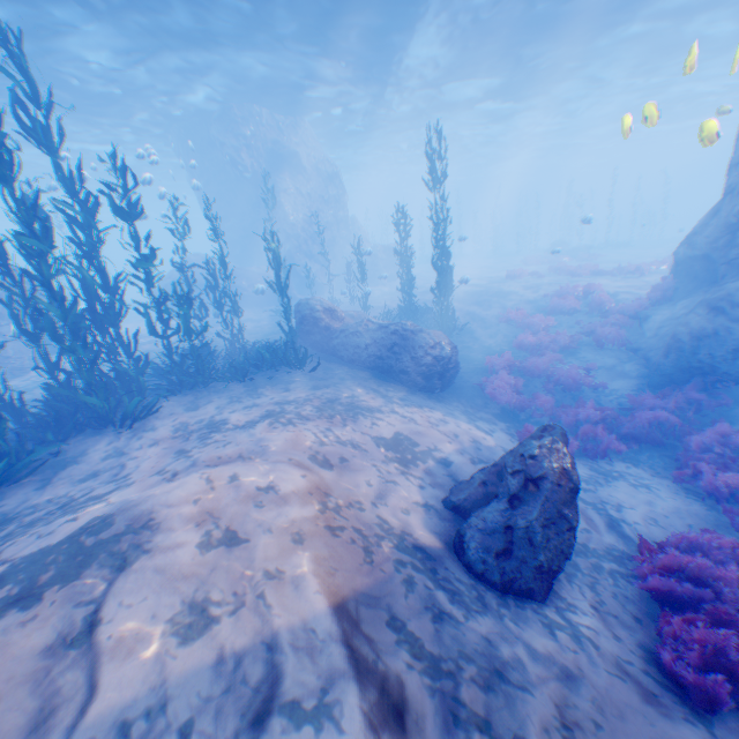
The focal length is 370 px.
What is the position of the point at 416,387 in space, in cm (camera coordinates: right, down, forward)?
(149, 57, 1177)

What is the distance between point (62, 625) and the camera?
292 cm

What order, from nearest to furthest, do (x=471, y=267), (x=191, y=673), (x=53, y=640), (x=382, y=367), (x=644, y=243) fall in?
1. (x=191, y=673)
2. (x=53, y=640)
3. (x=382, y=367)
4. (x=471, y=267)
5. (x=644, y=243)

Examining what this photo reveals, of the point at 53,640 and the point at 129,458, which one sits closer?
the point at 53,640

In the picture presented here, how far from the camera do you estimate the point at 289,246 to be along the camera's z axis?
2650 cm

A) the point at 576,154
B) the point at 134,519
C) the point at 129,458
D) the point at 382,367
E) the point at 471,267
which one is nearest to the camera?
the point at 134,519

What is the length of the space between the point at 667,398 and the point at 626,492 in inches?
182

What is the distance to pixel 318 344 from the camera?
1386 centimetres

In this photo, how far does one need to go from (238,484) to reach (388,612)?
2.35 m

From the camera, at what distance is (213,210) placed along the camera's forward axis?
30.0 meters

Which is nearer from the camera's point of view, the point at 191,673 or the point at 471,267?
the point at 191,673

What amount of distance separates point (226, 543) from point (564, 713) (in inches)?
132

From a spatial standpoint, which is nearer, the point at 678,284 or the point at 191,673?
the point at 191,673

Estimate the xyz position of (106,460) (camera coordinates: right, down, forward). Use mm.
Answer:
(-5285, 1824, 7434)

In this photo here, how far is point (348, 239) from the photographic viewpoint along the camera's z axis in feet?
106

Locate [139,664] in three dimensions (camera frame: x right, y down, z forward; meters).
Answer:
(-1.66, 2.13, 2.66)

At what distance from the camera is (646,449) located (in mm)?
9734

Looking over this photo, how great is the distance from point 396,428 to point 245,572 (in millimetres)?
5250

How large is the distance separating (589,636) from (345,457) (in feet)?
12.9

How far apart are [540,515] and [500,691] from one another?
2228 millimetres

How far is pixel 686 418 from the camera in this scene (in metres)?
10.0

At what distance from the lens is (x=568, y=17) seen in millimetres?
17922

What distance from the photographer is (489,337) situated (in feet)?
57.8
